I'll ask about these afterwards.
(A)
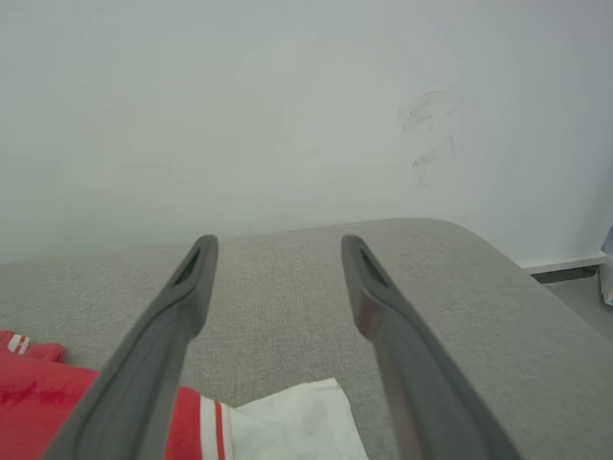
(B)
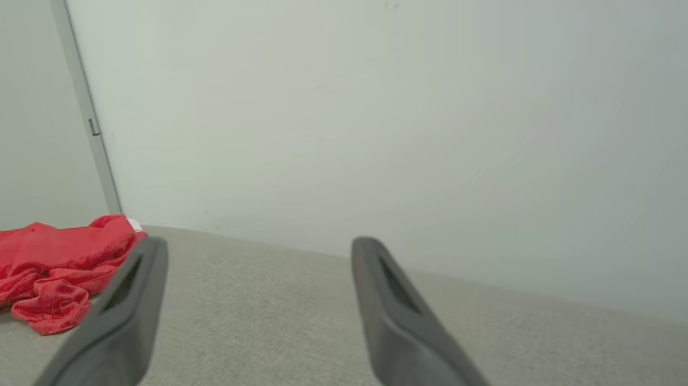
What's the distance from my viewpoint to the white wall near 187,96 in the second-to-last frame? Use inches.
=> 19.2 inches
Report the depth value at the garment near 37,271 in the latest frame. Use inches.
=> 15.9 inches
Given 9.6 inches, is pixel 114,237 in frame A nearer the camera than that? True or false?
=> false
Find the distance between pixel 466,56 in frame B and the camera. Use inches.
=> 22.4 inches
